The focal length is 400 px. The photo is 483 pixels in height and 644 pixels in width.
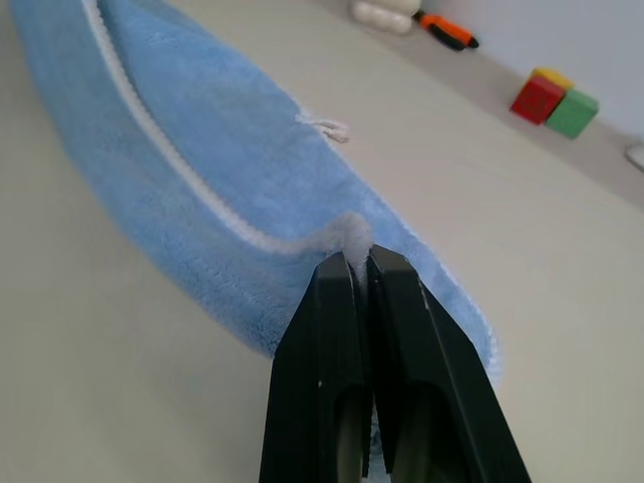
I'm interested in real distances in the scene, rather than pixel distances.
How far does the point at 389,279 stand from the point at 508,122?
1.478 feet

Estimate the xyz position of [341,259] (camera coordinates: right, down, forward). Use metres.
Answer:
(0.005, 0.004, 0.087)

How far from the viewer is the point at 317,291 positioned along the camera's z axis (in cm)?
7.3

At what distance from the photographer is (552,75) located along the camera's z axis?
47.7 cm

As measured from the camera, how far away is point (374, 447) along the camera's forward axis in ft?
0.239

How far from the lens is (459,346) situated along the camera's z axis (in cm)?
6.5

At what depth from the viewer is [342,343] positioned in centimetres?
6.3

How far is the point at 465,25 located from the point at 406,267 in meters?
0.656

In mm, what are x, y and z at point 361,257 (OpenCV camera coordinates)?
(10, 4, 89)

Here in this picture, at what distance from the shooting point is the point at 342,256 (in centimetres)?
8.9

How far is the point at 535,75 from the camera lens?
1.521ft

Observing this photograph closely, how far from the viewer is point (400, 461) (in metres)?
0.064

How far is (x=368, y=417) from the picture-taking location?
0.063 metres

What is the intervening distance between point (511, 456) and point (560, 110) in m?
0.509

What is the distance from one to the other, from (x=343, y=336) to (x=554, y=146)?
470 mm

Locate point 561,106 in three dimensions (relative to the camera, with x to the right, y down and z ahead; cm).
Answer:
(28.0, -15.5, 45.4)
